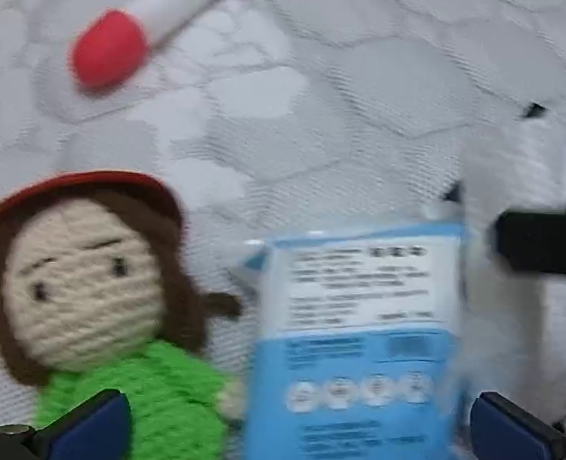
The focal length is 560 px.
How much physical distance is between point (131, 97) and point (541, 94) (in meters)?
0.216

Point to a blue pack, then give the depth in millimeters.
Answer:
(359,366), 153 millimeters

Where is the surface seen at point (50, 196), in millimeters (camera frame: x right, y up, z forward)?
(-73, 11, 168)

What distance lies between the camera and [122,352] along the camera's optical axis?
0.166 meters

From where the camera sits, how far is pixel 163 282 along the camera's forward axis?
6.85 inches

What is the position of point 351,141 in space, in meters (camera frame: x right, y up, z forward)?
(0.031, 0.041, 0.258)

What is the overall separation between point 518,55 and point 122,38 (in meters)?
0.217

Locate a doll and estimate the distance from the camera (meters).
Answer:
[103,306], 0.161 meters

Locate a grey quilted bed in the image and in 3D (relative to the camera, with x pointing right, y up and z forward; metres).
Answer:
[450, 11], at (0.100, 0.133, 0.316)

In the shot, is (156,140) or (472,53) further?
(472,53)

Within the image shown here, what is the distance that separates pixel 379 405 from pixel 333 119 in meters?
0.155

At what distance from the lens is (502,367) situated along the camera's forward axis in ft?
0.523

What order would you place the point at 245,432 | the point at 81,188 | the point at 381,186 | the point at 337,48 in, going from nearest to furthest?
1. the point at 245,432
2. the point at 81,188
3. the point at 381,186
4. the point at 337,48

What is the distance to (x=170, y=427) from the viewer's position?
15.3cm

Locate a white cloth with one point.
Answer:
(518, 155)

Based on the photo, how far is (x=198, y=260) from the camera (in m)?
0.224

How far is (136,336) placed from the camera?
168 mm

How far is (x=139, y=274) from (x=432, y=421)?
9.5 centimetres

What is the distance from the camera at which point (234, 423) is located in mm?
155

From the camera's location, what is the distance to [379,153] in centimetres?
25.5

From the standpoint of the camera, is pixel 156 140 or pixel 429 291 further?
pixel 156 140
